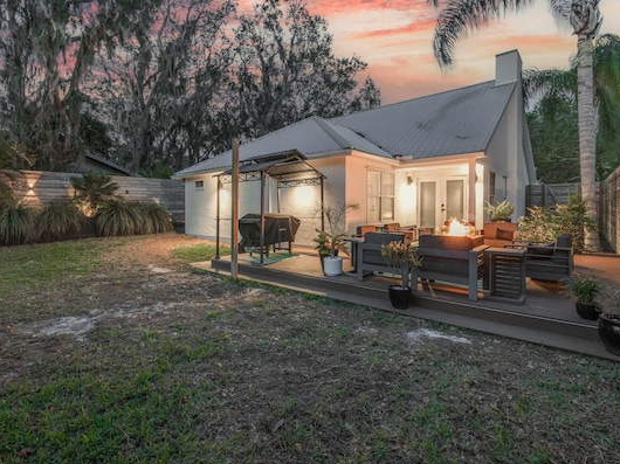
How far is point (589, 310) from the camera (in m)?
3.449
